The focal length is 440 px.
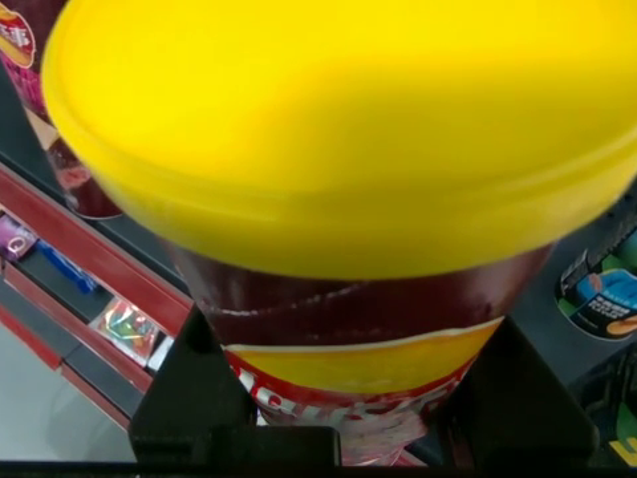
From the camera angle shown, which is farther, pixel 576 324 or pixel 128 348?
pixel 128 348

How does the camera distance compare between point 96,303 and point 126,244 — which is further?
point 96,303

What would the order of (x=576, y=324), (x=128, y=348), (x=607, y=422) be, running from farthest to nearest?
(x=128, y=348), (x=576, y=324), (x=607, y=422)

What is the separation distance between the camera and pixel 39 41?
9.46 inches

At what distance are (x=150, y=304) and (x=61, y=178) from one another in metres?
0.116

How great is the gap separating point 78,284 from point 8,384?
1.736 ft

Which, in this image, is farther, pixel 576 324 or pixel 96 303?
pixel 96 303

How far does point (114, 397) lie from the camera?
1019mm

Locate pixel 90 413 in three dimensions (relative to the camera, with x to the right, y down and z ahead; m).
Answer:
(-0.546, 0.419, 1.034)

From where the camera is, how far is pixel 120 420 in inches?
39.74

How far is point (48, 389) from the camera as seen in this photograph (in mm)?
1058

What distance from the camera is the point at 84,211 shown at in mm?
348

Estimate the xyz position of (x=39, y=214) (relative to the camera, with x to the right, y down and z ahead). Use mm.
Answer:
(-250, -22, 384)

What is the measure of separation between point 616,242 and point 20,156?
1.625ft

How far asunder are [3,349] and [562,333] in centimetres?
127.1

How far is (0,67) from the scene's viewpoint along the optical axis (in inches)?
19.22

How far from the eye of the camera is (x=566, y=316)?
1.152 feet

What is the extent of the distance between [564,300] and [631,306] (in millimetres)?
50

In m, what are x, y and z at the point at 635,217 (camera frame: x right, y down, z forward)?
(0.200, -0.014, 0.288)

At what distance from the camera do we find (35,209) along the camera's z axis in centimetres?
38.4

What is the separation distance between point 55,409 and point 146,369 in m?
0.533

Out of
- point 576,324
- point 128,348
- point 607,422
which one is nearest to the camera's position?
point 607,422

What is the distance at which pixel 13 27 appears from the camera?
23.9cm
